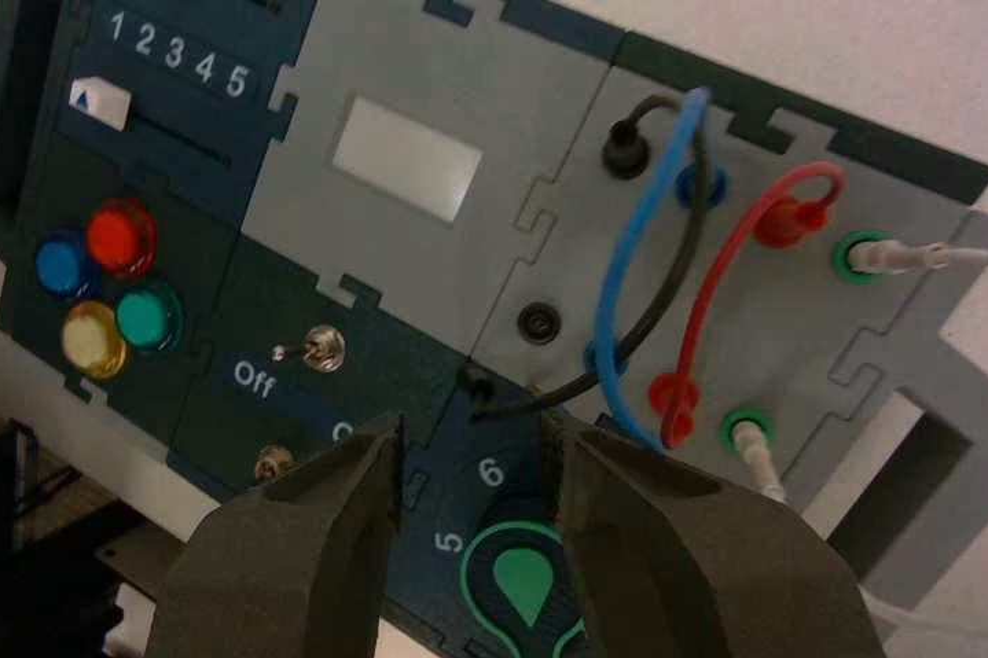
Operator: In this picture, how far from the camera is the vacant black socket at pixel (539,323)?
Robot: 18.8 centimetres.
Operator: Planning a pinch grasp on the vacant black socket at pixel (539,323): how wide is it?
Robot: 1.4 centimetres.
